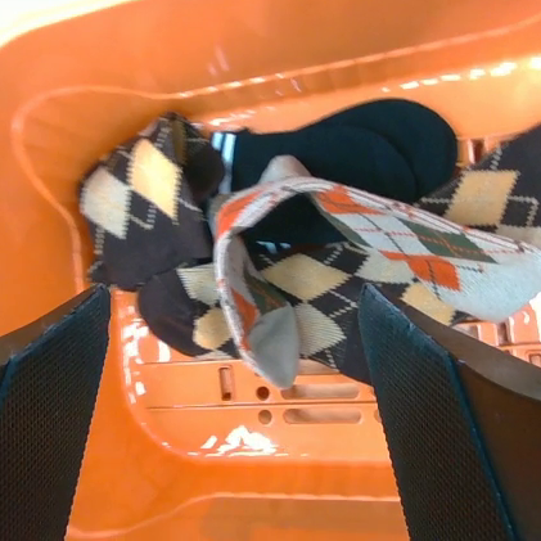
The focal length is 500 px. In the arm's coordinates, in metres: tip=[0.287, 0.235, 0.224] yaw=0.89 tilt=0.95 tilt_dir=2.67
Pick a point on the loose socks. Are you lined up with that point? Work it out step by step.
Loose socks: at (347, 247)
Where the gripper would land, going straight down: (315, 277)
Offset right in the picture: about 0.020 m
Offset up in the picture: about 0.020 m
Picture right, in the arm's axes = (cos(yaw), sin(yaw)) = (cos(0.89), sin(0.89)) = (0.629, 0.777)
Picture up, in the arm's axes = (-sin(yaw), cos(yaw)) = (-0.777, 0.629)
Move = offset right * picture right + offset up * picture up = 0.020 * (0.629, 0.777) + 0.020 * (-0.777, 0.629) = (-0.003, 0.028) m
Goal = tip + move = (0.287, 0.235) + (-0.003, 0.028) = (0.284, 0.263) m
Length of the move = sqrt((-0.003)^2 + 0.028^2) = 0.028 m
Lined up (within 0.02 m)? 0.028 >= 0.02, so no
